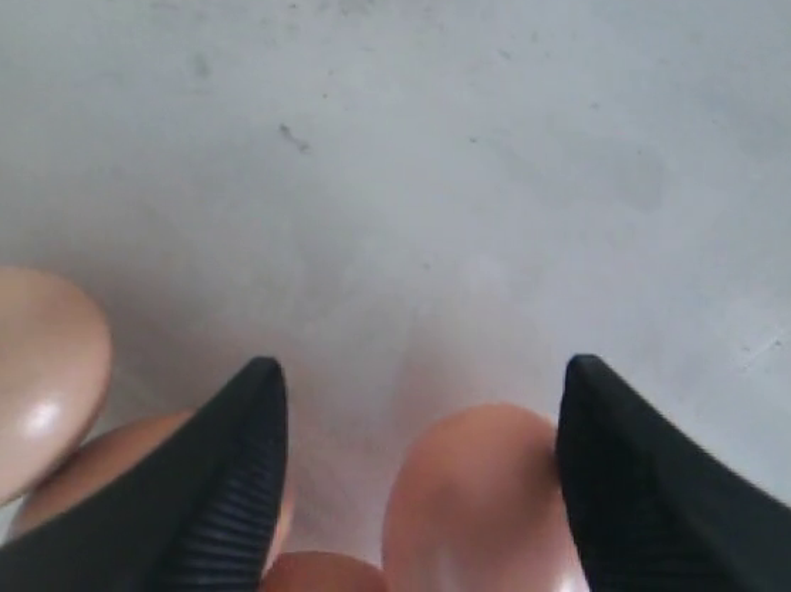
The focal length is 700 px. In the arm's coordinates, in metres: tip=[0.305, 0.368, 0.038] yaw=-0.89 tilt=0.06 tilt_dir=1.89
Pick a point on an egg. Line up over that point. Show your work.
Egg: at (20, 300)
Spot straight below the gripper: (433, 318)
Error right in the picture ≈ -0.071 m
Error up in the picture ≈ 0.015 m
Picture right, in the arm's axes = (cos(yaw), sin(yaw)) = (cos(-0.89), sin(-0.89)) = (0.629, -0.777)
Picture up, in the arm's axes = (-sin(yaw), cos(yaw)) = (0.777, 0.629)
Move = error right × picture right + error up × picture up = -0.071 × (0.629, -0.777) + 0.015 × (0.777, 0.629) = (-0.033, 0.065) m
Target = tip + move = (0.305, 0.368) + (-0.033, 0.065) = (0.272, 0.433) m
Distance to move = √((-0.033)² + 0.065²) = 0.073 m
Lined up to begin with (within 0.02 m)? 0.073 ≥ 0.02, so no
